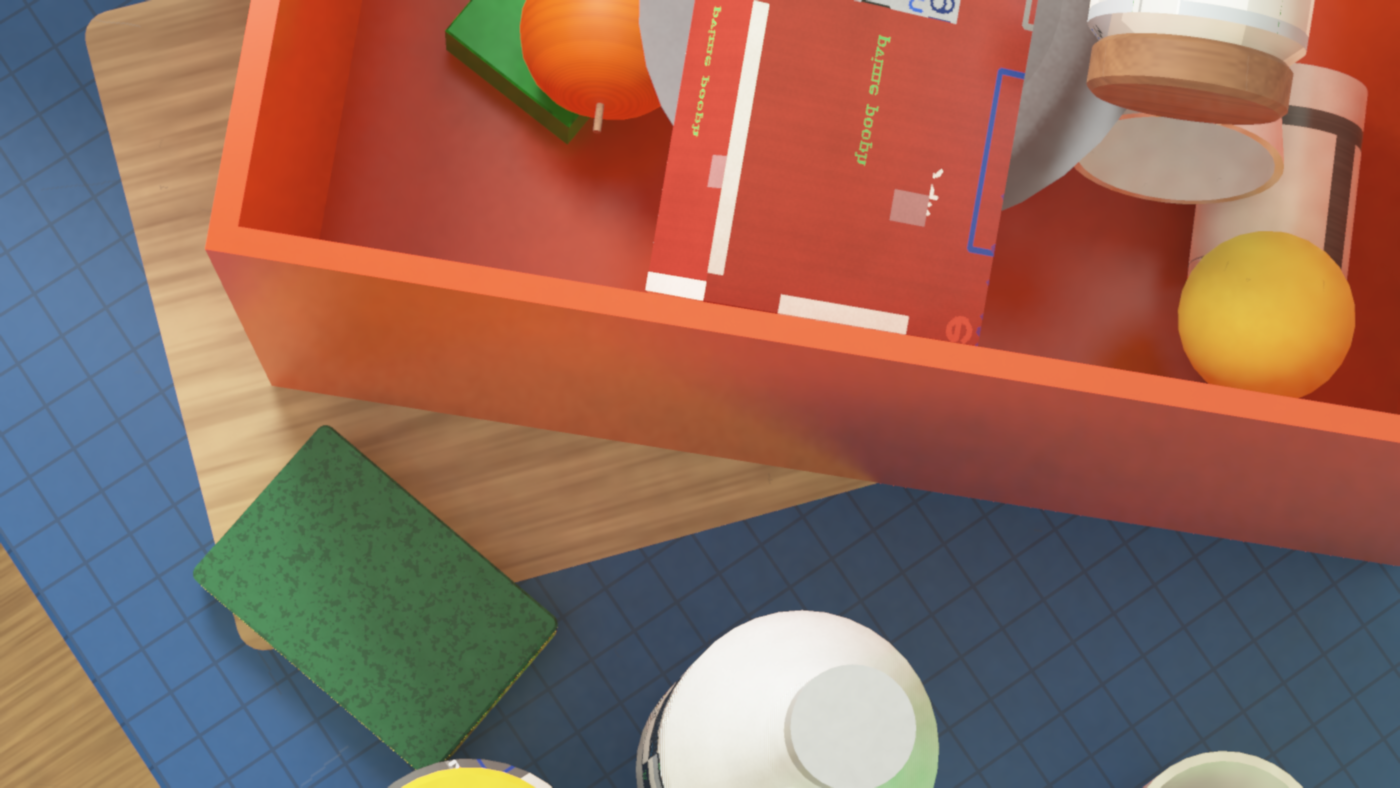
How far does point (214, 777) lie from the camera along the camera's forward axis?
0.953 m

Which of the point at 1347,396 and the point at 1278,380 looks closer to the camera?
the point at 1278,380

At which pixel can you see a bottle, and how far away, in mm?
(788,722), 674 mm

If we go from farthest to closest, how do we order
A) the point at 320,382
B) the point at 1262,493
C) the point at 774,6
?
the point at 320,382
the point at 1262,493
the point at 774,6

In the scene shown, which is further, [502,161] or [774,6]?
[502,161]

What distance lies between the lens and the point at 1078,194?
100.3 centimetres

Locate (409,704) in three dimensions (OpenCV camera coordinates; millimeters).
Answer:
(-96, 103, 934)

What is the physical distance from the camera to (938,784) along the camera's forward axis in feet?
3.179

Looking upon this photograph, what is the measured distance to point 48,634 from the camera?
164.2 centimetres

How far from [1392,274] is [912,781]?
1.123 ft

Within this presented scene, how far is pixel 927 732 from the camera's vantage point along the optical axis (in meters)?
0.775

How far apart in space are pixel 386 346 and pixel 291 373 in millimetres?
89

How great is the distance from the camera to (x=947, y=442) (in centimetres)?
88.2

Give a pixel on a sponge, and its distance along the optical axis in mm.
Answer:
(376, 600), 939 mm

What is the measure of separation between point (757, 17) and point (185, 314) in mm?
279

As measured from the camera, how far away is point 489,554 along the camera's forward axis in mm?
971

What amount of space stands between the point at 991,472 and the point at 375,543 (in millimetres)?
207

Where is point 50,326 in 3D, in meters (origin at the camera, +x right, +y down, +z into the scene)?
(-0.225, -0.023, 0.974)

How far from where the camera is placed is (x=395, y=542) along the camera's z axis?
943mm
